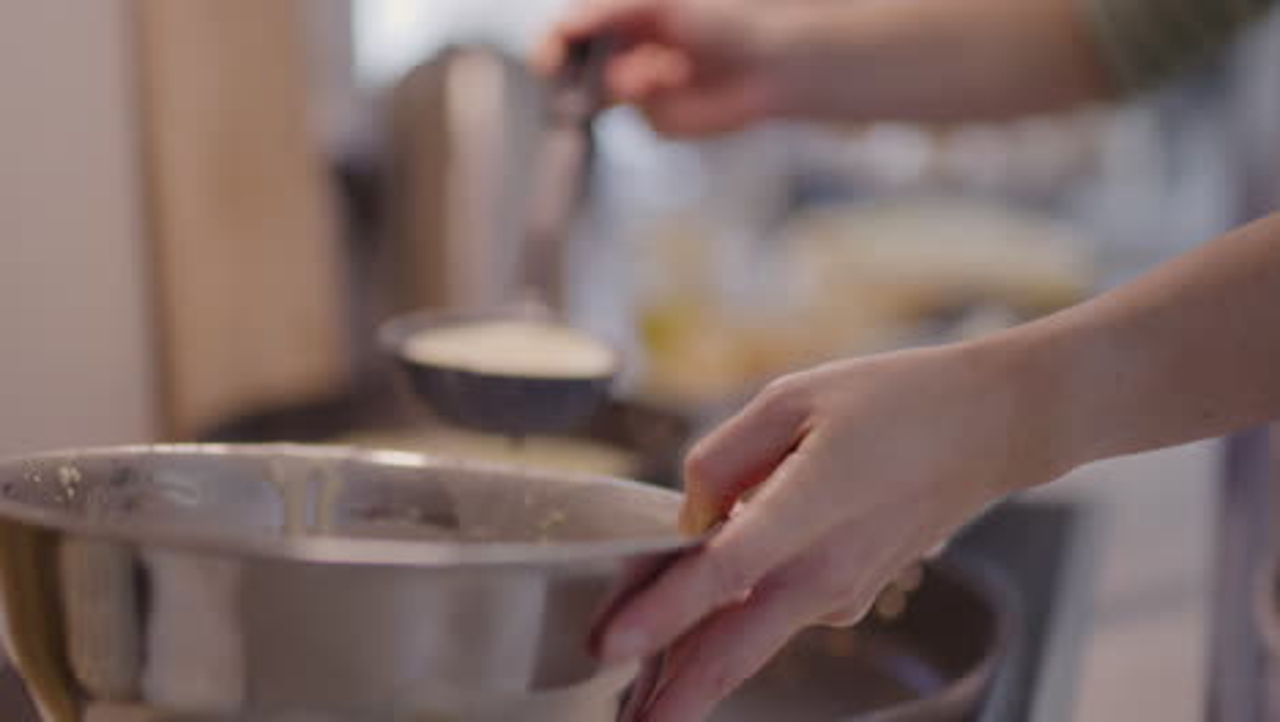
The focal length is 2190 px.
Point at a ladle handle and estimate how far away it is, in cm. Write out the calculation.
Location: (562, 162)
Edge pixels: (531, 296), (592, 39)
Apparent size = sqrt((592 - 531)^2 + (296 - 39)^2) = 264 px
Actual size ≈ 13.1 cm
Distance from the camera = focal length * actual size / apparent size = 2190 * 13.1 / 264 = 108.7 cm
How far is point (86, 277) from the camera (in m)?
1.062
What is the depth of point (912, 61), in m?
1.318
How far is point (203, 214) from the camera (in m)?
1.215
